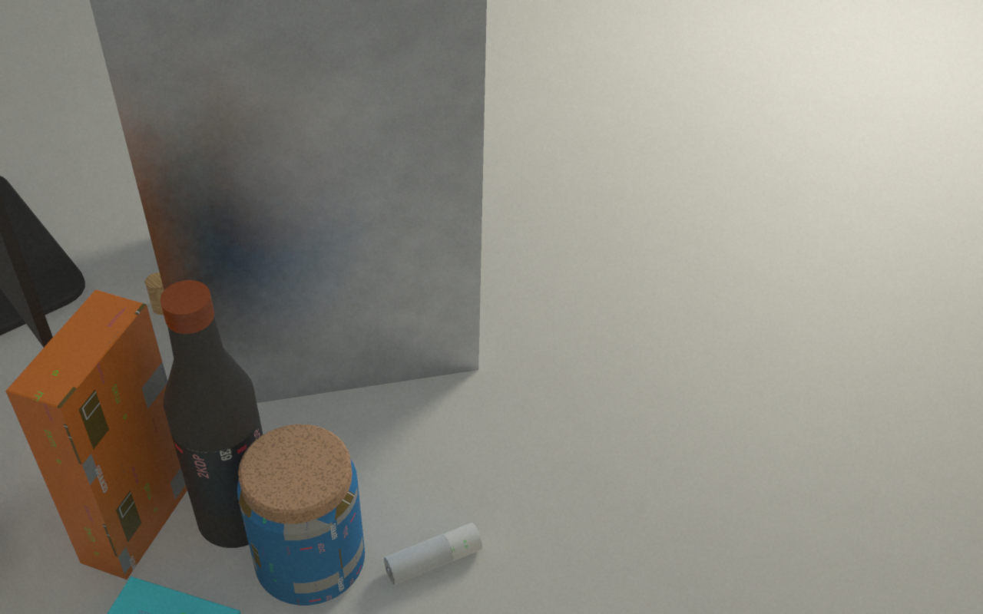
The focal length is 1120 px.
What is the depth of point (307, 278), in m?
0.842
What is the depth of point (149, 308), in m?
1.001
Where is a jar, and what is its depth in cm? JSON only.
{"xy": [302, 513], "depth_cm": 71.7}
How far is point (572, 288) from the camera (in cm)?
103.2
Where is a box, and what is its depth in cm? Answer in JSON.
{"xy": [103, 431], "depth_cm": 72.3}
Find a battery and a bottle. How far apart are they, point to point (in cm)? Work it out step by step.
Battery: pixel (432, 553), depth ≈ 80.6 cm
Bottle: pixel (207, 412), depth ≈ 72.5 cm
Difference across the image ≈ 17.9 cm
Depth difference = 80.6 - 72.5 = 8.1 cm
Distance = sqrt(difference across the image^2 + depth difference^2) = sqrt(17.9^2 + 8.1^2) = 19.6 cm
